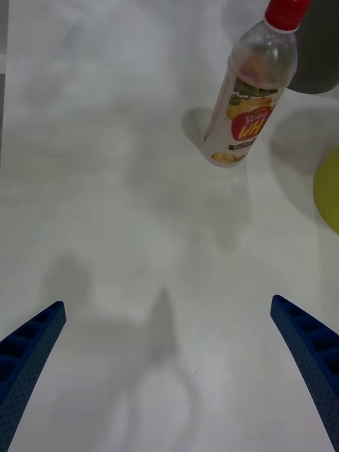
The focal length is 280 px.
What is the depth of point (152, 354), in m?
0.30
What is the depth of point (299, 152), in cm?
42.4
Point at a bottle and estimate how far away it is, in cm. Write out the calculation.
Position in the image: (257, 71)
Opposite edges: (228, 63), (282, 93)
Size in the image = sqrt((282 - 228)**2 + (93 - 63)**2) = 62 px
True size ~ 6.2 cm
Depth = focal length * true size / size in the image = 280 * 6.2 / 62 = 28.0 cm
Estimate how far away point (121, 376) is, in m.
0.29
